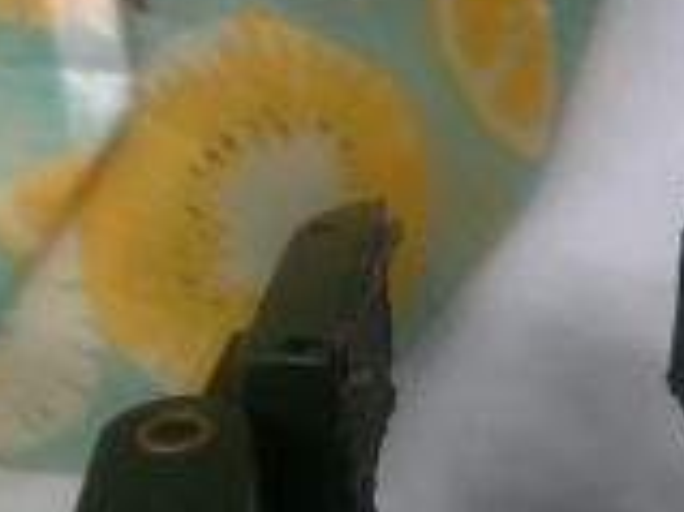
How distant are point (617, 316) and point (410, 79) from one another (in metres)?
0.05

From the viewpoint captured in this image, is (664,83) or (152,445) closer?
(152,445)

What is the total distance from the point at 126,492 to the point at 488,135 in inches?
3.18

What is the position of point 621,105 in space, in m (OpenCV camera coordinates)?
(0.048, -0.026, 0.154)

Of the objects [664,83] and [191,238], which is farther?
[664,83]

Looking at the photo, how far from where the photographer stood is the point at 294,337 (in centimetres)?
7.7

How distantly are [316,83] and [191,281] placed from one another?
1.12 inches

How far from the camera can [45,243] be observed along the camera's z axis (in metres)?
0.11

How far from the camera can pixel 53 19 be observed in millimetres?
105

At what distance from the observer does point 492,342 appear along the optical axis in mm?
133

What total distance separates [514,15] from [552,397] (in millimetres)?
54

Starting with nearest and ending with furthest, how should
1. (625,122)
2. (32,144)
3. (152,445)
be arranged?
1. (152,445)
2. (32,144)
3. (625,122)

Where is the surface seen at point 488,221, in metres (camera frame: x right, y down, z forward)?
(0.021, -0.005, 0.134)

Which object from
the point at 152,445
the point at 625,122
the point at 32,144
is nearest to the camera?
the point at 152,445

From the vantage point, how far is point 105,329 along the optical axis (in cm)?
10.8

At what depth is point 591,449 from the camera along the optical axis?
123 mm

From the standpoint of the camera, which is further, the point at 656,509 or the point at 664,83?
the point at 664,83

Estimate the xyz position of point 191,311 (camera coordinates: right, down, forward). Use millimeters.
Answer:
(-17, 6, 109)

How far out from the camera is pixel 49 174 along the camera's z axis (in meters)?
0.10

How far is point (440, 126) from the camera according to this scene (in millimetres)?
125

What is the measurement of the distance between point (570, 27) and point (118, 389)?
0.269 feet

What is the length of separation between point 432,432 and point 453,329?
0.02 meters

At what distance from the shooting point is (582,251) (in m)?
0.14
